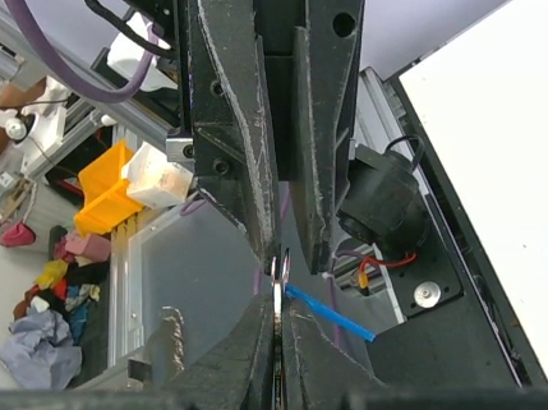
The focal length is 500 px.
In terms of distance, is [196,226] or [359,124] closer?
[359,124]

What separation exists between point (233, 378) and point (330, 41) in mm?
114

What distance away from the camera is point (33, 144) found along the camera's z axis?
52.92 inches

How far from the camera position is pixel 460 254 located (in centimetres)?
53.8

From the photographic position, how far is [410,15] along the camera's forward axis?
27.37 inches

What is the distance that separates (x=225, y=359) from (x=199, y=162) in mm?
109

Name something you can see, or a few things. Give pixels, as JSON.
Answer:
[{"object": "thin silver metal keyring", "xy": [279, 288]}]

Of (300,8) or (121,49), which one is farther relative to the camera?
(121,49)

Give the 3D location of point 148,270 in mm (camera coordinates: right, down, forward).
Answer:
(-219, 115, 882)

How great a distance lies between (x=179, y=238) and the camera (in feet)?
2.840

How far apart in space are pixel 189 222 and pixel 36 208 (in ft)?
6.551

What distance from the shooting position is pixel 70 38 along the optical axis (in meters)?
0.671

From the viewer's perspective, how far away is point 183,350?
0.732 metres

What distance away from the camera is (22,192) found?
259.3 centimetres

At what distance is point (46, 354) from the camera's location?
86.53 inches

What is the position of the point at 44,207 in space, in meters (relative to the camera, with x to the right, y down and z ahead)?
(-1.170, 0.016, 2.588)

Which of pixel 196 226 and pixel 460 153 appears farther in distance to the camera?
pixel 196 226

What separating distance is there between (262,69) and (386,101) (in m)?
0.586
